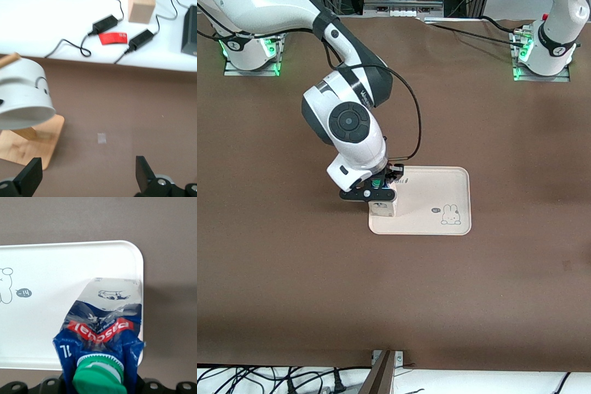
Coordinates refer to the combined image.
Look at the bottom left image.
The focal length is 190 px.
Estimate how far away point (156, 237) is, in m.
0.285
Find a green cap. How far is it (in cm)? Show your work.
Position in the image: (100, 380)
Opposite edges: (72, 380), (122, 382)
Span in pixels = √((122 - 72)² + (382 - 380)²) = 50 px
True span ≈ 2.9 cm
Distance = focal length · true span / span in pixels = 190 · 2.9 / 50 = 11.0 cm
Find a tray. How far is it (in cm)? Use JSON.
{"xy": [29, 318], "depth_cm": 33.7}
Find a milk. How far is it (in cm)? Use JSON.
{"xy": [103, 328], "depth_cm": 12.9}
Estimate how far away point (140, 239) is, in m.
0.288
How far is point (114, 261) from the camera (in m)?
0.294
